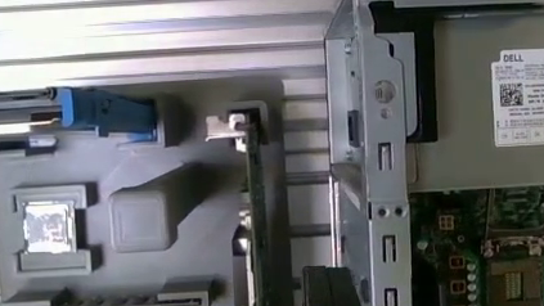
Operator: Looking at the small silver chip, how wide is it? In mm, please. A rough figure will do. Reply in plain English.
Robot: In reality, the small silver chip is 37 mm wide.
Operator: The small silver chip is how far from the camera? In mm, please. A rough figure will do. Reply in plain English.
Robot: The image puts the small silver chip at a depth of 360 mm.
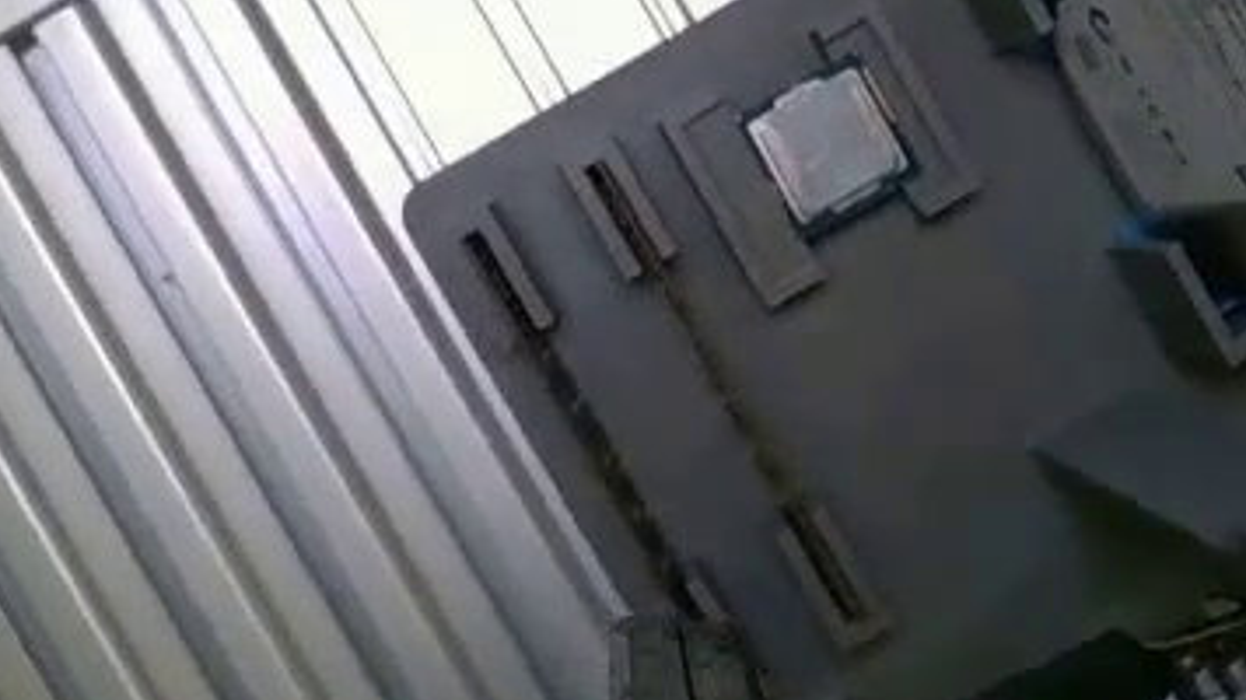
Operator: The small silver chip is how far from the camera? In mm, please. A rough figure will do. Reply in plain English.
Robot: The image puts the small silver chip at a depth of 358 mm.
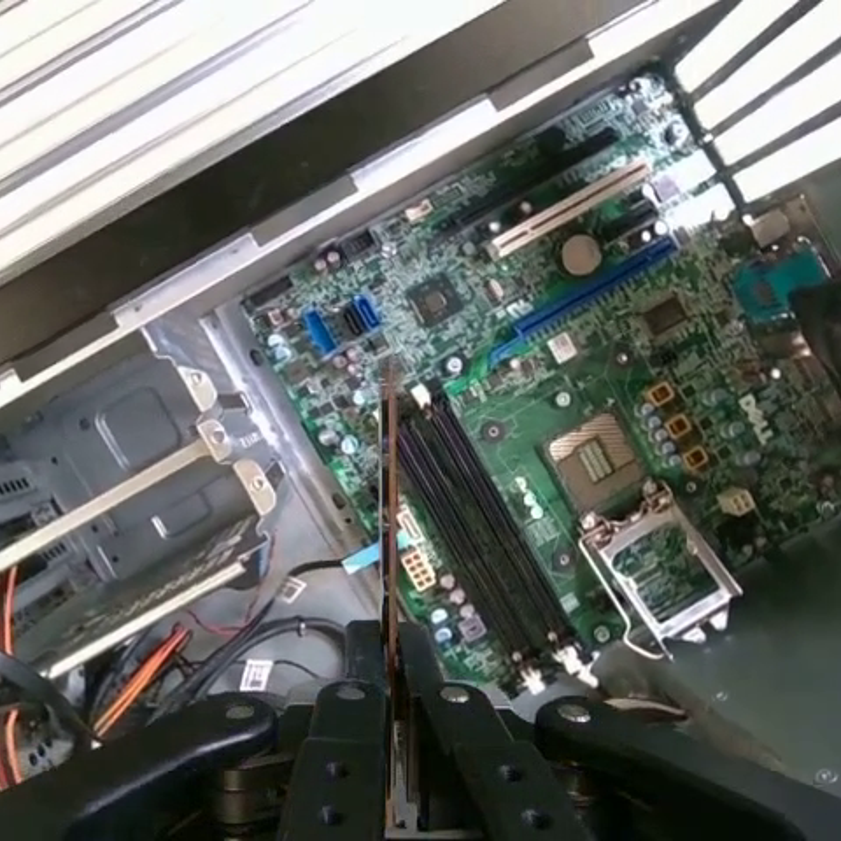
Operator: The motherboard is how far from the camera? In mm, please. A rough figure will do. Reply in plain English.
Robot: The image puts the motherboard at a depth of 347 mm.
